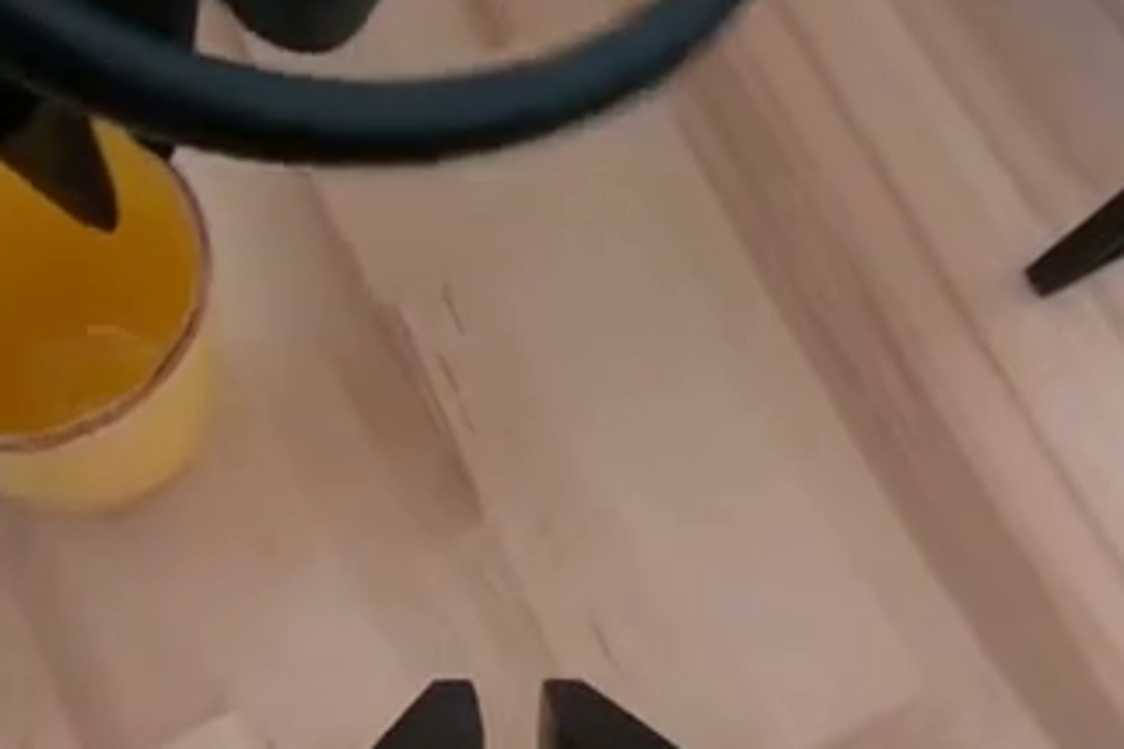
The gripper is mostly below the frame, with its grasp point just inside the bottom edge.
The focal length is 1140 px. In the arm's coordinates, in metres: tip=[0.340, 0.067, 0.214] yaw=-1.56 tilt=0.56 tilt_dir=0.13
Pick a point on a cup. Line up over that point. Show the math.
Cup: at (8, 316)
Where the gripper would land: (510, 743)
Offset right in the picture ≈ -0.145 m
Offset up in the picture ≈ 0.121 m
Picture right, in the arm's axes = (cos(yaw), sin(yaw)) = (cos(-1.56), sin(-1.56)) = (0.011, -1.000)
Picture up, in the arm's axes = (-sin(yaw), cos(yaw)) = (1.000, 0.011)
Move = offset right × picture right + offset up × picture up = -0.145 × (0.011, -1.000) + 0.121 × (1.000, 0.011) = (0.119, 0.146) m
Target = tip + move = (0.340, 0.067) + (0.119, 0.146) = (0.459, 0.213) m
Length of the move = √(0.119² + 0.146²) = 0.188 m
Lined up before the move (within 0.02 m)? 0.188 ≥ 0.02, so no
